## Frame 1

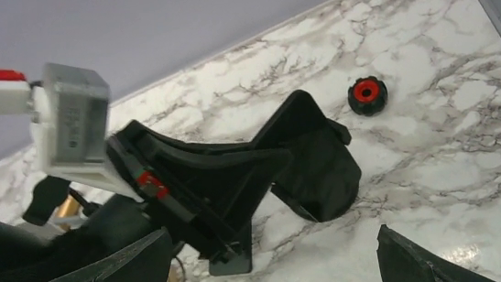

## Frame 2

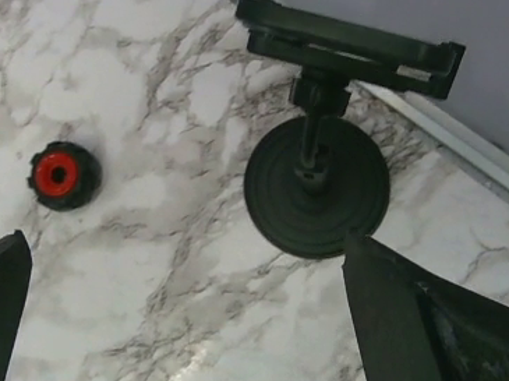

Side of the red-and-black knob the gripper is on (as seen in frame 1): left
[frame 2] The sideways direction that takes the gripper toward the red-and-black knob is left.
